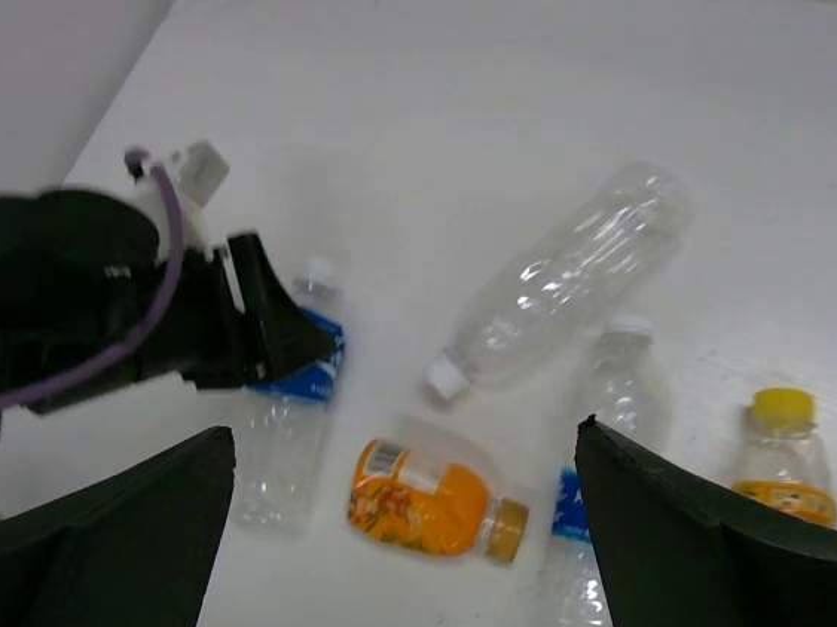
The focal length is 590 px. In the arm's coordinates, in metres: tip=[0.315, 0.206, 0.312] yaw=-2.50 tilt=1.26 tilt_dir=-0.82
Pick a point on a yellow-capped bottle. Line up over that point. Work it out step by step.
Yellow-capped bottle: pixel (784, 474)
Spot straight below the gripper: (553, 529)
Error right in the picture ≈ 0.134 m
Error up in the picture ≈ 0.019 m
Picture right, in the arm's axes = (cos(yaw), sin(yaw)) = (cos(-2.50), sin(-2.50)) = (-0.801, -0.598)
Picture up, in the arm's axes = (-sin(yaw), cos(yaw)) = (0.598, -0.801)
Move = error right × picture right + error up × picture up = 0.134 × (-0.801, -0.598) + 0.019 × (0.598, -0.801) = (-0.096, -0.095) m
Goal = tip + move = (0.315, 0.206) + (-0.096, -0.095) = (0.219, 0.111) m
Length of the move = √((-0.096)² + (-0.095)²) = 0.135 m
Lined up before moving (within 0.02 m)? 0.135 ≥ 0.02, so no
